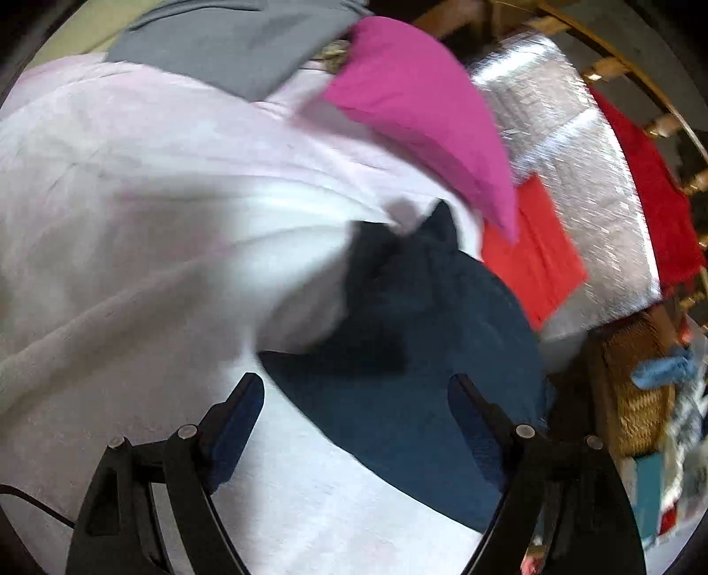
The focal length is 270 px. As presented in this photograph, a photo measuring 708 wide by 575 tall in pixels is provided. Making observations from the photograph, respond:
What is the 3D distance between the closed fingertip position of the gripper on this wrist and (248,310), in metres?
0.077

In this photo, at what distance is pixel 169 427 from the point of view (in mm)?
103

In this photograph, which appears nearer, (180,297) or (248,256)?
(180,297)

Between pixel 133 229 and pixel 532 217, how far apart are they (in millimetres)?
828

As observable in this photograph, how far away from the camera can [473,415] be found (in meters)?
0.088

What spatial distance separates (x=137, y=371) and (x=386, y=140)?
1.296 feet

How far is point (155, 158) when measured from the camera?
0.144 m

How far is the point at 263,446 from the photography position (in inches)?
5.27

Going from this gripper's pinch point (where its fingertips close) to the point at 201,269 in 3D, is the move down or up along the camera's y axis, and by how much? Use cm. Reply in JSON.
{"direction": "up", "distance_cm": 5.5}

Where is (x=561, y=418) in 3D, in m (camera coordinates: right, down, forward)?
(0.864, 0.481, 0.810)

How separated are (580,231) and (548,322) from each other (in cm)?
35.3

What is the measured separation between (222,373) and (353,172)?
313 mm

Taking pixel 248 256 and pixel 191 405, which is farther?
pixel 248 256

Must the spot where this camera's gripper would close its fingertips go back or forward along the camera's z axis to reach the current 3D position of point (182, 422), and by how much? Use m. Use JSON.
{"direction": "back", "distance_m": 0.021}

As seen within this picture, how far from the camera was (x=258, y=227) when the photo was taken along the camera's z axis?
0.617ft

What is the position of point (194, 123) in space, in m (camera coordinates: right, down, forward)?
(-0.150, -0.170, 0.182)

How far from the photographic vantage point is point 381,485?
0.167 metres

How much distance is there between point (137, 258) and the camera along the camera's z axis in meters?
0.119

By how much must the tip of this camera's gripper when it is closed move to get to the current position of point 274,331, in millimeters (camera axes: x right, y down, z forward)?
(-50, -17, 35)

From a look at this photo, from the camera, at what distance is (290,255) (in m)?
0.198

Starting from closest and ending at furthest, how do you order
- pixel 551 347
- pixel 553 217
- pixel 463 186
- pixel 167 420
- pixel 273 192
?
pixel 167 420 < pixel 273 192 < pixel 463 186 < pixel 553 217 < pixel 551 347

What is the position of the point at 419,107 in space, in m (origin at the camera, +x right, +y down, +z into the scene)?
(0.075, -0.224, 0.245)

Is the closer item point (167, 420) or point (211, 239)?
point (167, 420)

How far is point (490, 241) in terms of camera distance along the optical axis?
0.590 metres

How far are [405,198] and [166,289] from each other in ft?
1.094

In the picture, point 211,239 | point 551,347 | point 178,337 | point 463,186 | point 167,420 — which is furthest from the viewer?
point 551,347

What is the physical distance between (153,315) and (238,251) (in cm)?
7.2
